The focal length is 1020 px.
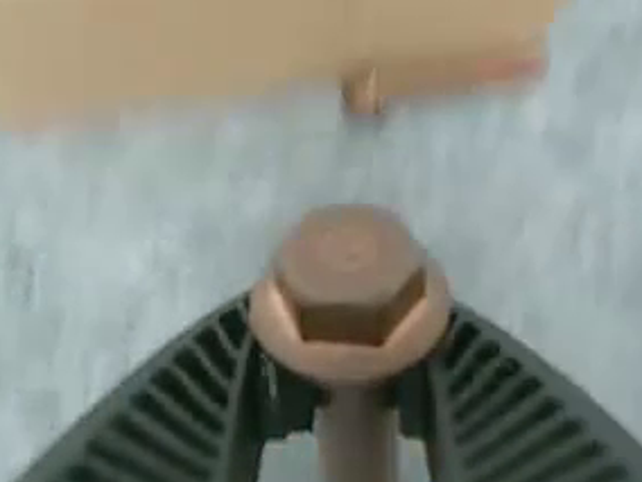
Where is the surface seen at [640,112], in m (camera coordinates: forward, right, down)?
(0.355, 0.114, -0.046)

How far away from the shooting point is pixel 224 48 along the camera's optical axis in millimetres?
313

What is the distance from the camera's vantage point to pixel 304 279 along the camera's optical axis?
0.107 metres

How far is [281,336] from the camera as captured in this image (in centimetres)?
11.1

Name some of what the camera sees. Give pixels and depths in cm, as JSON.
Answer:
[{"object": "copper bolt", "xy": [344, 290], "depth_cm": 10.6}]

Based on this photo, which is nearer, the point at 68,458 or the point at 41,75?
the point at 68,458

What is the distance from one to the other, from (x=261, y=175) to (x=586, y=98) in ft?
0.398

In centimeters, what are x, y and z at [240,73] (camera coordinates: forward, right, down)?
(32.7, -2.6, -5.4)

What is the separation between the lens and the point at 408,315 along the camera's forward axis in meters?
0.109

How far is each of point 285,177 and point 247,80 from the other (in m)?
0.034

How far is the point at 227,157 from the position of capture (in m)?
0.330

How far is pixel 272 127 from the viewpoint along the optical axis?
13.27 inches

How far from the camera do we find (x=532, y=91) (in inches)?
13.99

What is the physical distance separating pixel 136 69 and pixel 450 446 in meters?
0.234

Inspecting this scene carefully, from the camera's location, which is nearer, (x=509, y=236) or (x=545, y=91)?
(x=509, y=236)

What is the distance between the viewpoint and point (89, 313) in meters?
0.300

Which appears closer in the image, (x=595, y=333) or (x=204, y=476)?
(x=204, y=476)
